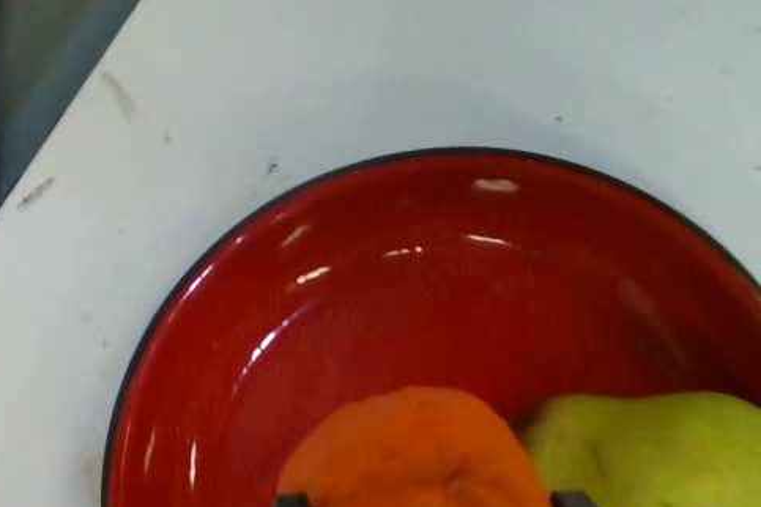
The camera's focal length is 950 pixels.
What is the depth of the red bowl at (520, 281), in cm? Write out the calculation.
True span ≈ 22.4 cm
Opposite edges: (109, 440), (703, 232)
Span in pixels = √((703 - 109)² + (440 - 232)²) = 629 px
Depth = focal length · true span / span in pixels = 950 · 22.4 / 629 = 33.8 cm
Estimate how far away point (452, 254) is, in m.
0.37
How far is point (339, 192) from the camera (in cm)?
35.6
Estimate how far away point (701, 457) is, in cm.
27.9
